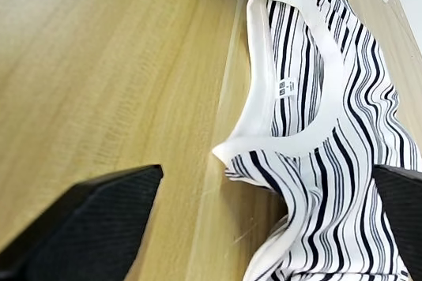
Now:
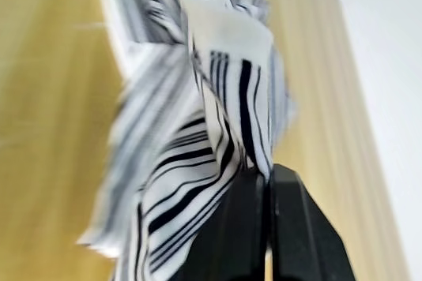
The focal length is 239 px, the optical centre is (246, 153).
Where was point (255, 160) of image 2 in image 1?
moved
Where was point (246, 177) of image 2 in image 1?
on the gripper
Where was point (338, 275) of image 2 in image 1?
on the gripper
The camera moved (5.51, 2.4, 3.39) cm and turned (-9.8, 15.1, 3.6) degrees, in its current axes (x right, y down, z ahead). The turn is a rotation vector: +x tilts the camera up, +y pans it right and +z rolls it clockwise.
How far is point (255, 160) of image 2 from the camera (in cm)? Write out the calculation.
Same point in image 1: it moved, so can't triangulate
Depth ≈ 8.3 cm
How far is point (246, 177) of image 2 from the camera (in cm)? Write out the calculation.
Same point in image 1: it moves with the camera, so can't triangulate
Depth ≈ 7.6 cm
